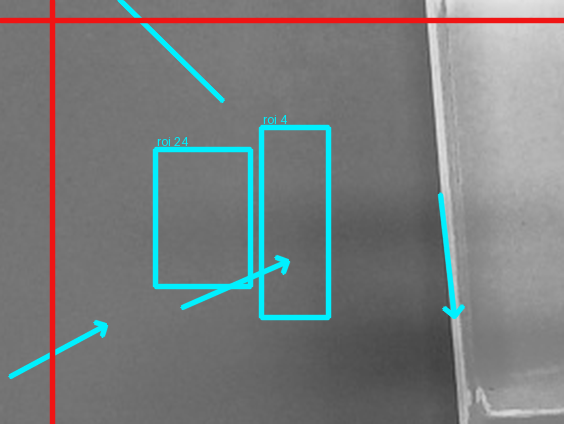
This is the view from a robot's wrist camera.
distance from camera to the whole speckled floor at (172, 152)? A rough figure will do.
roughly 56 centimeters
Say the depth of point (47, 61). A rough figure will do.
roughly 56 centimeters
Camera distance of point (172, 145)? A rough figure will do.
roughly 56 centimeters
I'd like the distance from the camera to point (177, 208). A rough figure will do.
roughly 56 centimeters
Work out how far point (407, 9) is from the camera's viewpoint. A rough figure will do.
roughly 51 centimeters
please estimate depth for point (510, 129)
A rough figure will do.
roughly 51 centimeters
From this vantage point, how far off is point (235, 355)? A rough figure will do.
roughly 57 centimeters
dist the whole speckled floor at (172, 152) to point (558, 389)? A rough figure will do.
roughly 30 centimeters
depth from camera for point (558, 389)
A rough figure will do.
roughly 53 centimeters
